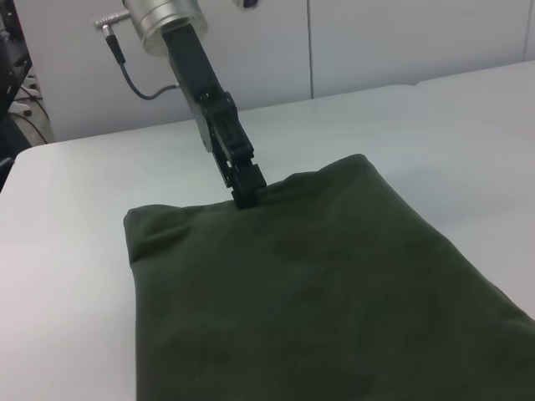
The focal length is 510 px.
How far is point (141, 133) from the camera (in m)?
0.71
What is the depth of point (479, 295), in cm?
34.3
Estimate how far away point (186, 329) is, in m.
0.34
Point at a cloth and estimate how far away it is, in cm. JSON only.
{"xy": [322, 294], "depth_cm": 35.8}
